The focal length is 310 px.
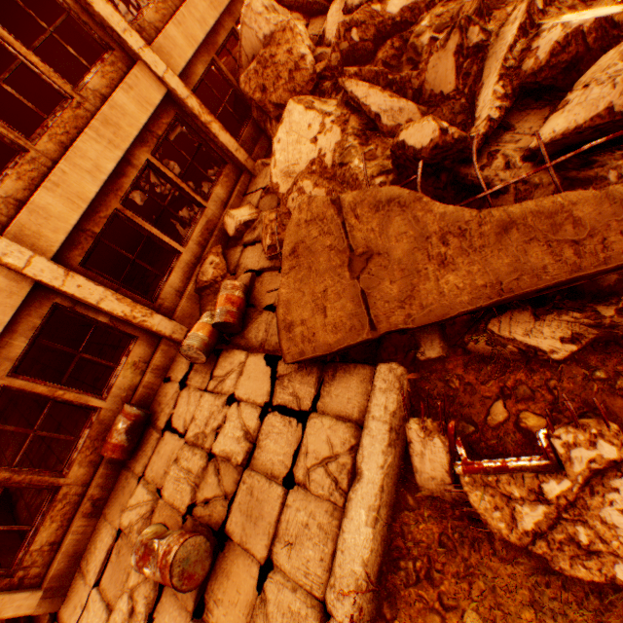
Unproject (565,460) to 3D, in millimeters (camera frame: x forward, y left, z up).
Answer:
(2172, -1768, -1042)

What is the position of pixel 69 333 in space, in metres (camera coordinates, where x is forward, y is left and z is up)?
(11.93, 9.26, -0.84)

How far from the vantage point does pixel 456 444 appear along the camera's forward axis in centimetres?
272

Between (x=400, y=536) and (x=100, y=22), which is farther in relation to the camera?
(x=100, y=22)

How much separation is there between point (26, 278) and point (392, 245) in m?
5.85

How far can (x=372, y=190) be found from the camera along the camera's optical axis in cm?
366

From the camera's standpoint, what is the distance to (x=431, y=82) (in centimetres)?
461

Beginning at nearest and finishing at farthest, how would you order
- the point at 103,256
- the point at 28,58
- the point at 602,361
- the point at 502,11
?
the point at 602,361
the point at 502,11
the point at 28,58
the point at 103,256

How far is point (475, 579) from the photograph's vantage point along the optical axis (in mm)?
2588

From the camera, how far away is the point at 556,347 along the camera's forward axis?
9.78 ft

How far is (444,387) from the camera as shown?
3.43m

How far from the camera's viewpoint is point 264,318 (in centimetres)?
583

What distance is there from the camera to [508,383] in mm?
3102

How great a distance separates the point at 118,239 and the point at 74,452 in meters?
9.93

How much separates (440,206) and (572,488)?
8.53ft

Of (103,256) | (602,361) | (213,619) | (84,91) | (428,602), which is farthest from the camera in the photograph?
(103,256)

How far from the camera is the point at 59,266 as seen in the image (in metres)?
5.41

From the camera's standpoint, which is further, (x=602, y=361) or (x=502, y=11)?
(x=502, y=11)

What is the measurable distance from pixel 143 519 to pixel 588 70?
26.5ft

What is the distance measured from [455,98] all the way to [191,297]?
246 inches

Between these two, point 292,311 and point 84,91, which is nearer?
point 292,311

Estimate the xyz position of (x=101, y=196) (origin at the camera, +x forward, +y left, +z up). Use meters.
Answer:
(6.08, 4.10, 2.25)

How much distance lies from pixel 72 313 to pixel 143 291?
3.41 metres
